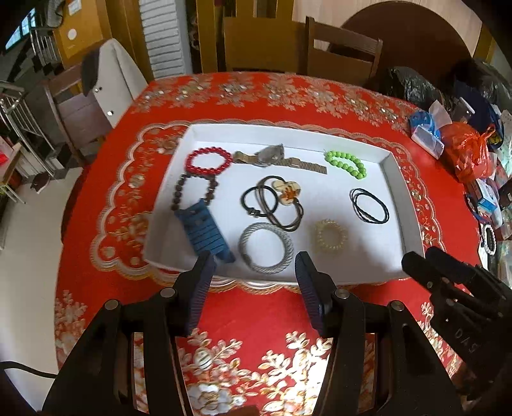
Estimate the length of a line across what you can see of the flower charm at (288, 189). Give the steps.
Physical size ≈ 3.0 cm
Edges: (278, 195), (298, 184)
Size in pixels = √((298 - 278)² + (195 - 184)²) = 23 px
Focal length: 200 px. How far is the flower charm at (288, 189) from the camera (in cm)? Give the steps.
Depth = focal length · physical size / size in pixels = 200 · 3.0 / 23 = 26.1 cm
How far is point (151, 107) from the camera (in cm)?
35.2
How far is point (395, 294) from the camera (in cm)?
18.9
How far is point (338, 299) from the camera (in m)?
0.072
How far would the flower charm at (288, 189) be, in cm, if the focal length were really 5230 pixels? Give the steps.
Depth = focal length · physical size / size in pixels = 5230 · 3.0 / 23 = 682.2 cm
